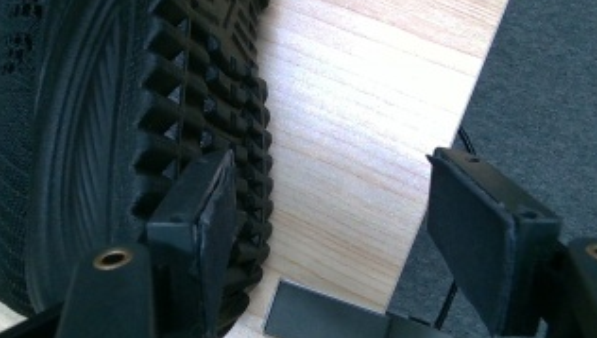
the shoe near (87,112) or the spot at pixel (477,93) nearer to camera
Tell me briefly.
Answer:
The shoe near (87,112) is the nearer one.
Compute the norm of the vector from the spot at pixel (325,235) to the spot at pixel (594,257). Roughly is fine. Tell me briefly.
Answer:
Roughly 112 millimeters.
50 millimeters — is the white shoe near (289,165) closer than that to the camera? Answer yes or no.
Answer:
The camera can't see the white shoe from here.
